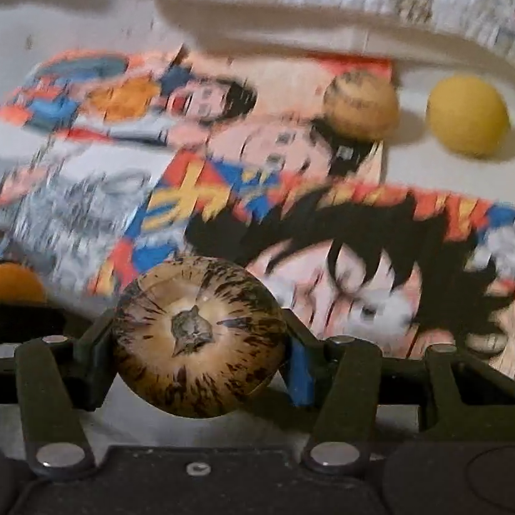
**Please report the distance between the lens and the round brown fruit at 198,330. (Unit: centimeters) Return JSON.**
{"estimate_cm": 11.4}

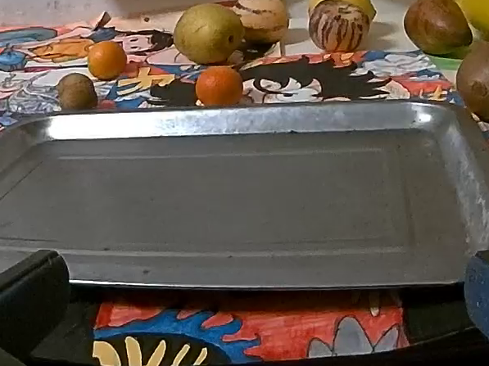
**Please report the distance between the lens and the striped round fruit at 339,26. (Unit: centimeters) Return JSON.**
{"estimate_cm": 53.0}

